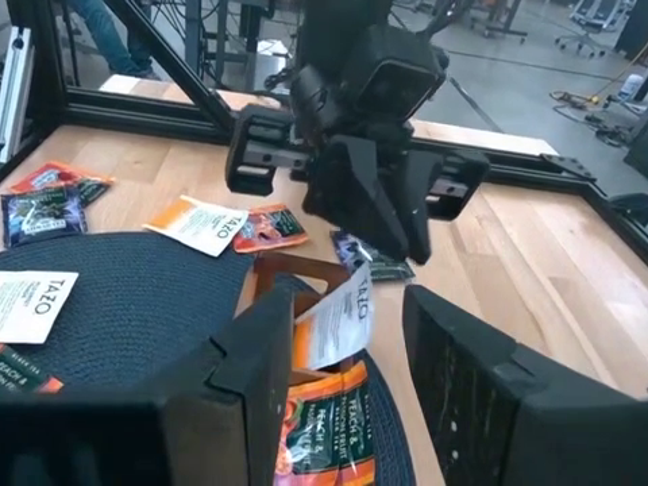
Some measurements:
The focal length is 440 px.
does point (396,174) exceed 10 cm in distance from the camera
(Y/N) Y
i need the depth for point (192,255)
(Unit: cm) Roughly 38.3 cm from the viewpoint.
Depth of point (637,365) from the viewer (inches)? Around 15.3 in.
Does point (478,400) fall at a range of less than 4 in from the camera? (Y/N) Y
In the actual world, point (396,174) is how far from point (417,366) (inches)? Approximately 7.9 in.
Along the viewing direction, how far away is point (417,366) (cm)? About 9.6 cm from the camera.
